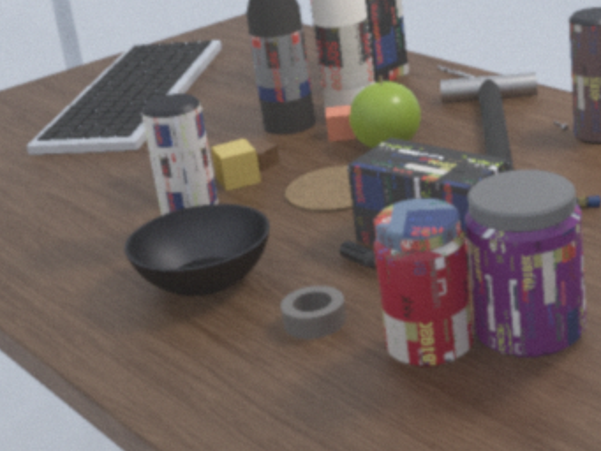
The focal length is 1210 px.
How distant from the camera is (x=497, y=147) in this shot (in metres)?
1.192

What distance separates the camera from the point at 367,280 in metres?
1.035

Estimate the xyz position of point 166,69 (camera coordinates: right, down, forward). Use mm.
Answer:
(-173, -203, 1585)

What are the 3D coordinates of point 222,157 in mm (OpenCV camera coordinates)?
(-78, -69, 1231)

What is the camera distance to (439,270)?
863 mm

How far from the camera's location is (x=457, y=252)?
868mm

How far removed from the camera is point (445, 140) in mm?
1293

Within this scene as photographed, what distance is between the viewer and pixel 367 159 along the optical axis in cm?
107.5

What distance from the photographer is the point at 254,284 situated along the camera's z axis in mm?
1058

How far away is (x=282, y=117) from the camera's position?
4.455ft

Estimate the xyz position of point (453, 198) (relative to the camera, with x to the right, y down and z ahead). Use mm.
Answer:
(128, -23, 1006)

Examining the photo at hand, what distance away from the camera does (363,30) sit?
1.338m

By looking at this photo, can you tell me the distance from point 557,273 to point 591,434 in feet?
0.392

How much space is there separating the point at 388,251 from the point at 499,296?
0.088 meters
